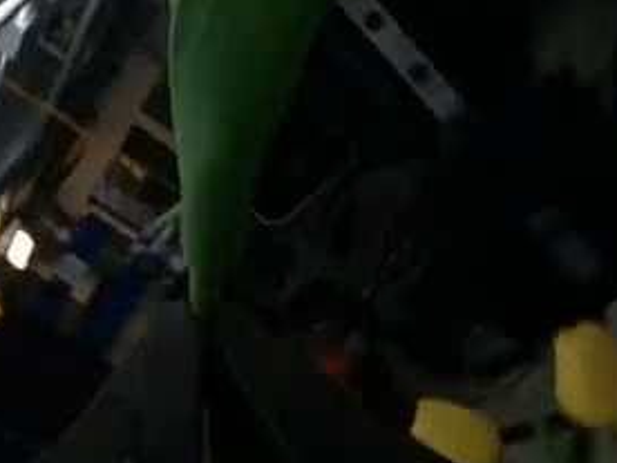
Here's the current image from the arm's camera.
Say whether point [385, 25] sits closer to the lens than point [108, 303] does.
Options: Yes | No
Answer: Yes
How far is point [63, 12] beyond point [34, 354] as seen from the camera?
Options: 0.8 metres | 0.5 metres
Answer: 0.8 metres
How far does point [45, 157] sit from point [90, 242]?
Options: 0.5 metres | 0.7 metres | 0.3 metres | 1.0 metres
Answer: 0.7 metres
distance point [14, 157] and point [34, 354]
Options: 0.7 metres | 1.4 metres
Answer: 1.4 metres
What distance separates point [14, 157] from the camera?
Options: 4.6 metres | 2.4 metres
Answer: 4.6 metres
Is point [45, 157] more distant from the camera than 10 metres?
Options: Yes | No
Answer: No
